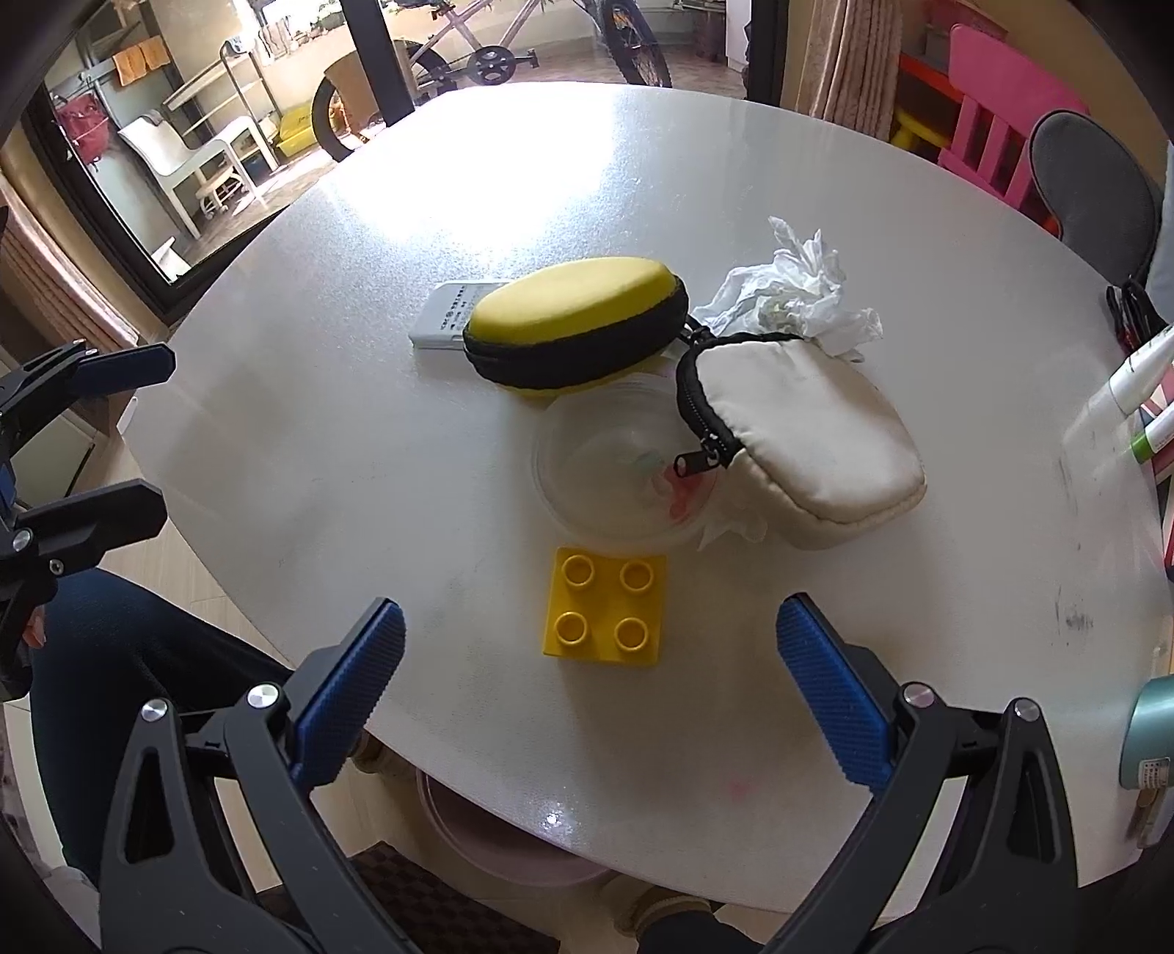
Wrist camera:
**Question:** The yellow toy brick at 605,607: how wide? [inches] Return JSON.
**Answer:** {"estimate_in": 1.2}

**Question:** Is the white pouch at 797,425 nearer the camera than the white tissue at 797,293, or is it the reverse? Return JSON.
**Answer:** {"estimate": "white pouch"}

